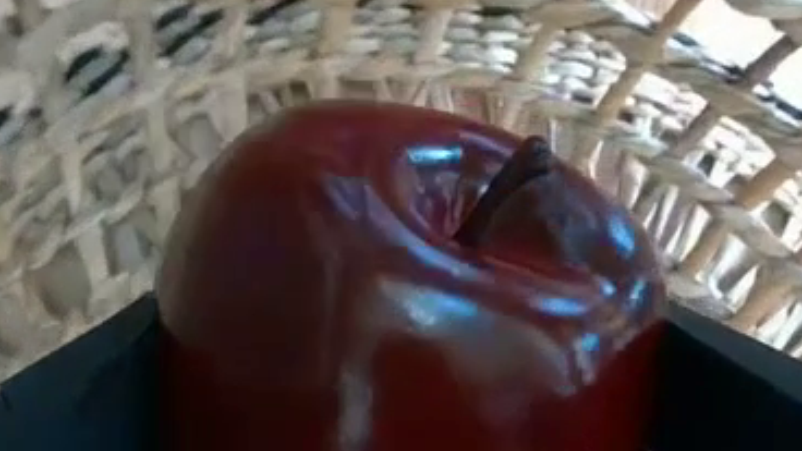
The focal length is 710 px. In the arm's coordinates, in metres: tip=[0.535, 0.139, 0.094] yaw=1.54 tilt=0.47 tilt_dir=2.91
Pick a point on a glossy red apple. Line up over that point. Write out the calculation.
Glossy red apple: pixel (410, 351)
Spot straight below the gripper: (419, 341)
Gap right in the picture ~ -0.008 m
Gap up in the picture ~ 0.001 m
Picture right, in the arm's axes = (cos(yaw), sin(yaw)) = (cos(1.54), sin(1.54)) = (0.031, 1.000)
Picture up, in the arm's axes = (-sin(yaw), cos(yaw)) = (-1.000, 0.031)
Move = gap right * picture right + gap up * picture up = -0.008 * (0.031, 1.000) + 0.001 * (-1.000, 0.031) = (-0.001, -0.008) m
New position = tip + move = (0.535, 0.139) + (-0.001, -0.008) = (0.534, 0.131) m
Distance to move = sqrt((-0.001)**2 + (-0.008)**2) = 0.008 m
Lined up before the move (within 0.02 m)? 0.008 < 0.02, so yes
